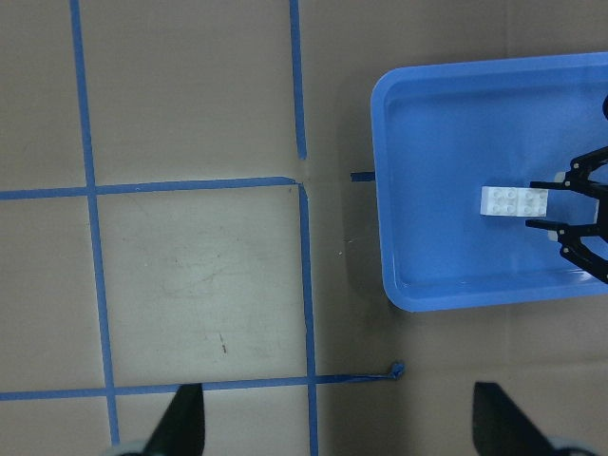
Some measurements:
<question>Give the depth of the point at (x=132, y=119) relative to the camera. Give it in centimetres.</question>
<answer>49.5 centimetres</answer>
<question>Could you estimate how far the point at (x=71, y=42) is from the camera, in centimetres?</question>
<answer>48.6 centimetres</answer>
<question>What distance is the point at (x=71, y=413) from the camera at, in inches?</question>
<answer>20.7 inches</answer>
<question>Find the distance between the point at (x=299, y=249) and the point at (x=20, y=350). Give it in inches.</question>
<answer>13.8 inches</answer>
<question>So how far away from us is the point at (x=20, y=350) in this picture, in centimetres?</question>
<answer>51.6 centimetres</answer>
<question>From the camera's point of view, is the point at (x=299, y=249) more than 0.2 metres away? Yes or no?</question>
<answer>yes</answer>
